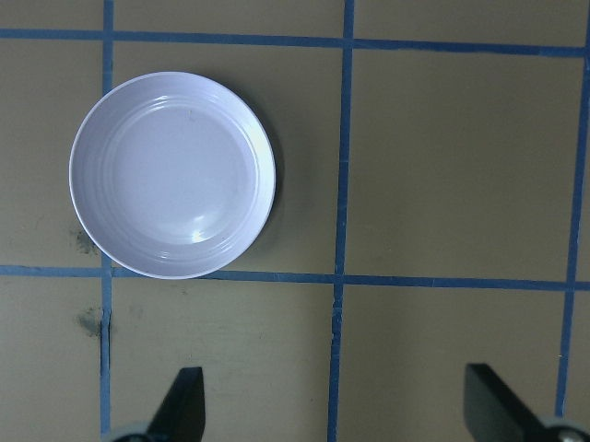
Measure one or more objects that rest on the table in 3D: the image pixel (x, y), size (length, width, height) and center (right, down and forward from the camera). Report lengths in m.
1. white plate: [171, 174], [0.193, 0.190, 0.026], [-0.119, -0.044, 0.424] m

